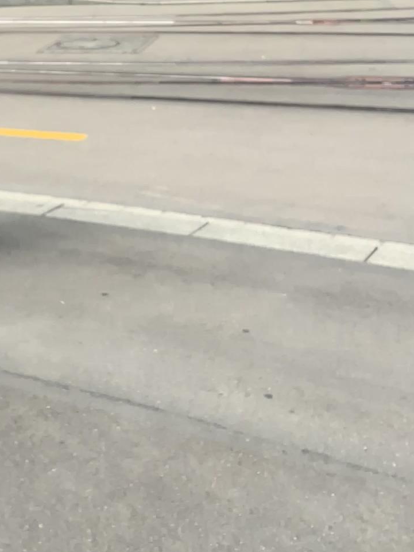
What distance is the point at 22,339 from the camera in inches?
125

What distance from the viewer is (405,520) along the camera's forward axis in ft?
7.65

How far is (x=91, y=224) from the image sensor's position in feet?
14.3

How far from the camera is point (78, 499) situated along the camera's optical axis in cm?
236

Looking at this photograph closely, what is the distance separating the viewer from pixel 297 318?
11.2 ft

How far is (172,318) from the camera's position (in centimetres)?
338

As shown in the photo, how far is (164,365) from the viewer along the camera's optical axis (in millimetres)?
3031

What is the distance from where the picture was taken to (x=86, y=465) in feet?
8.20

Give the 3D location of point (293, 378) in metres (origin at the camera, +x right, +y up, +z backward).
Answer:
(0.27, -0.32, -2.98)

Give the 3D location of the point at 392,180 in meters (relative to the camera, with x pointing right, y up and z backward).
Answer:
(0.95, 0.49, -4.84)

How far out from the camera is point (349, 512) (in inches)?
92.8

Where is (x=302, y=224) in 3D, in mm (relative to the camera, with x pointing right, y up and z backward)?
(445, 247, -4409)
